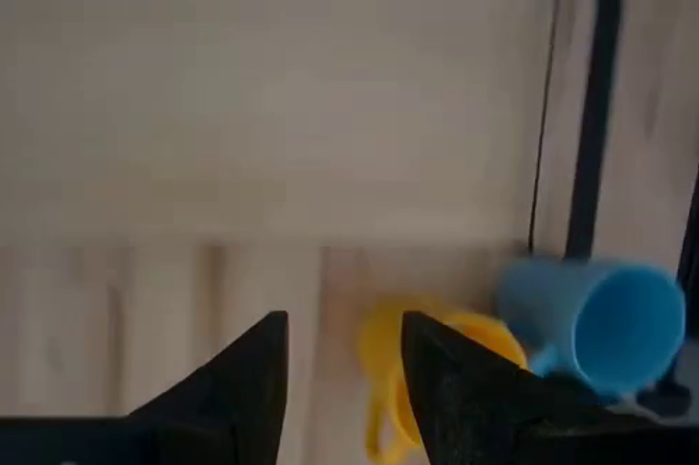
After a horizontal mirror of the image, is the handle near 387,457 found to the left or right of the blue mug near 618,343? -> right
From the camera's view, to catch the handle near 387,457 before it topples sideways into the blue mug near 618,343, put the support on its right or left side? -> right
If the picture loses rows of pixels from its bottom, does the blue mug near 618,343 outlast the handle near 387,457? -> yes
